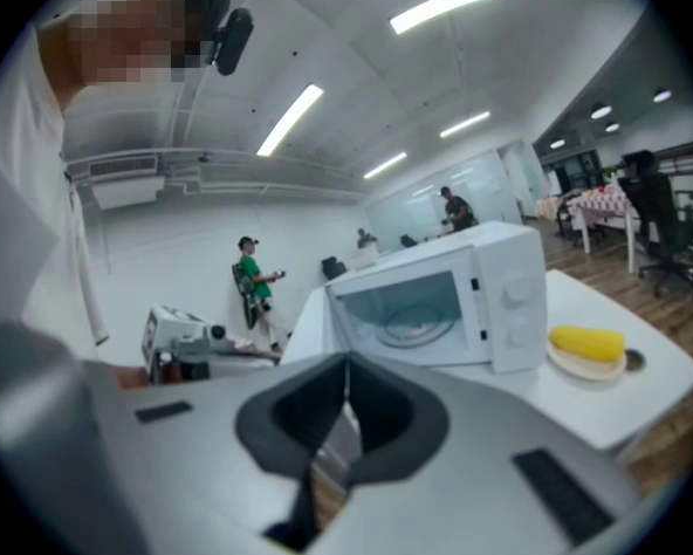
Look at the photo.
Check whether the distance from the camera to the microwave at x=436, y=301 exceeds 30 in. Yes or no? no
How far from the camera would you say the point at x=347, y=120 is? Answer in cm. 296.4 cm
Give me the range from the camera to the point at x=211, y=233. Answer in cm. 245.2 cm
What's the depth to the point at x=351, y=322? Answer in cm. 49.3 cm
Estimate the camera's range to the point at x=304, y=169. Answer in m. 4.010 m
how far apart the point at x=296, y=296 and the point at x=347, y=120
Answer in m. 3.882 m
